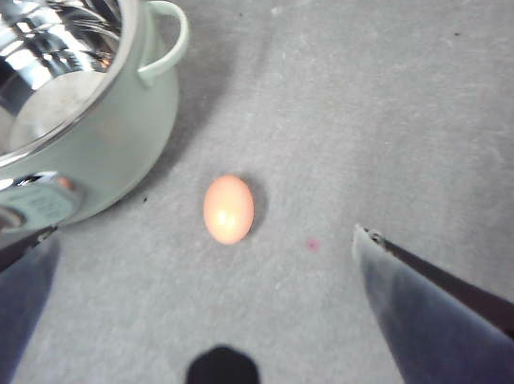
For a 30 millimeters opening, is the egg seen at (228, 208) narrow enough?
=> no
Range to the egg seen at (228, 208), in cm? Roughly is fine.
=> 35 centimeters
